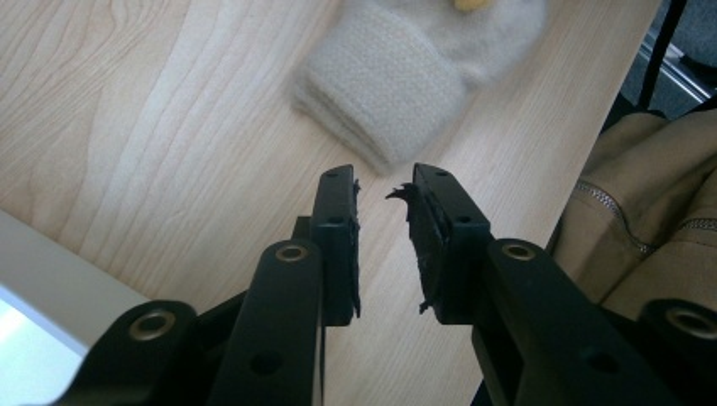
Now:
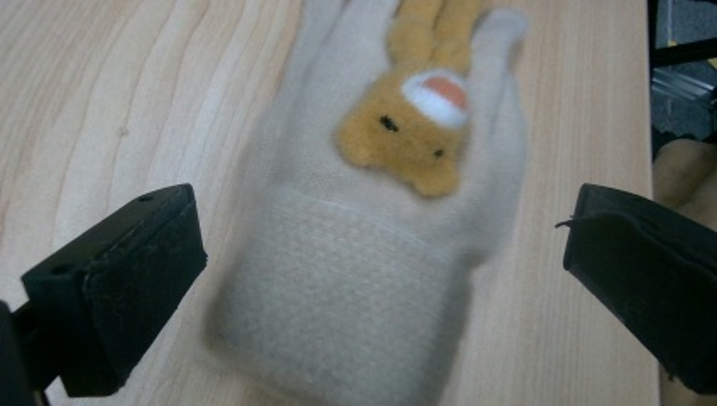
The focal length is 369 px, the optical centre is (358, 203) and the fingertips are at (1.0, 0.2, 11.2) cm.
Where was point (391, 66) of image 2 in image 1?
out of view
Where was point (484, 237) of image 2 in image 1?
[484, 69]
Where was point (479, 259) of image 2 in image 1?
[475, 85]
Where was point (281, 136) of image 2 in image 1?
out of view
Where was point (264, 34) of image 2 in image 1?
out of view
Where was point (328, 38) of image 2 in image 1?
out of view
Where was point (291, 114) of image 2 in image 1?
out of view
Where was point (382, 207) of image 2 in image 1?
[419, 26]
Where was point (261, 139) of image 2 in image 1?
out of view
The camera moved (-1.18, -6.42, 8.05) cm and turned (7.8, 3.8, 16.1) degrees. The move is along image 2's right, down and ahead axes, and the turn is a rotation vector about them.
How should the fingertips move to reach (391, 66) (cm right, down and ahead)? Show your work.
Match in image 1: out of view, so can't triangulate
Depth ≈ 13.1 cm
Right of the camera = (x - centre x) · depth / focal length = (391 - 358) · 13.1 / 369 = 1.2 cm
Down from the camera = (y - centre y) · depth / focal length = (66 - 203) · 13.1 / 369 = -4.9 cm
Offset = (right, down, depth) - fingertips = (1.2, -4.9, 13.1) - (1.0, 0.2, 11.2) = (0.2, -5.1, 1.9) cm
Would closing now pinch that exact spot? no
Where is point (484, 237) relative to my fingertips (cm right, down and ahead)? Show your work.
Match in image 1: (484, 69)
Lens distortion: small
Corrected for the turn = (484, 69) rotated by (-7.8, -3.8, -16.1) degrees = (420, 100)
Disparity in y = 100 - 237 = -137 px
Pixels from centre = 100 - 203 = -103 px
Depth = (focal length · move down - pixels from centre · move ahead) / disparity = (369 · (-6.42) - (-103) · 8.05) / (-137) = (-2368.98 - (-829.15)) / (-137) = -1539.83 / (-137) = 11.2 cm
Right of the camera = (x - centre x) · depth / focal length = (484 - 358) · 11.2 / 369 = 3.8 cm
Down from the camera = (y - centre y) · depth / focal length = (237 - 203) · 11.2 / 369 = 1.0 cm
Offset = (right, down, depth) - fingertips = (3.8, 1.0, 11.2) - (1.0, 0.2, 11.2) = (2.8, 0.8, 0.0) cm
Would closing now pinch that exact spot? maybe
